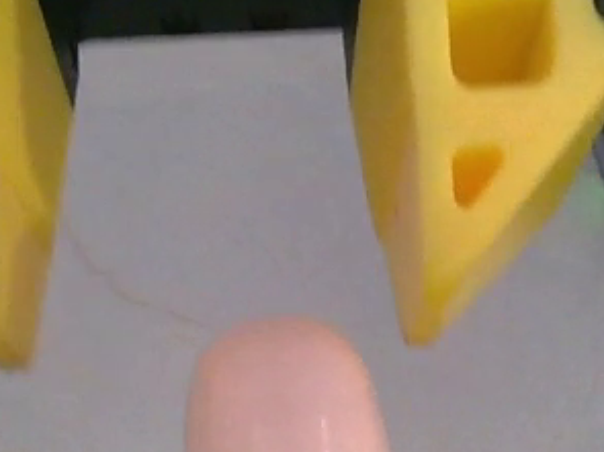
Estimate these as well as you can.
### Ranking the spot at (580, 450) and the spot at (443, 142) by distance from the camera, which comes out farther?
(a) the spot at (580, 450)
(b) the spot at (443, 142)
(a) the spot at (580, 450)

### Ranking the spot at (252, 301) and the spot at (74, 76) by distance from the camera, which comes out farther?
(a) the spot at (74, 76)
(b) the spot at (252, 301)
(b) the spot at (252, 301)

### Ranking the spot at (369, 246) and the spot at (539, 420) by distance from the camera, which comes out farther?
(a) the spot at (369, 246)
(b) the spot at (539, 420)
(a) the spot at (369, 246)

### need distance the spot at (95, 219) to the spot at (369, 246)
(a) 16.4cm
(b) 35.3cm
(c) 164.8cm
(d) 76.3cm
(a) 16.4cm

### In this photo, does the spot at (95, 219) lie less than 20cm from the point the shot was taken from?
(a) No
(b) Yes
(a) No

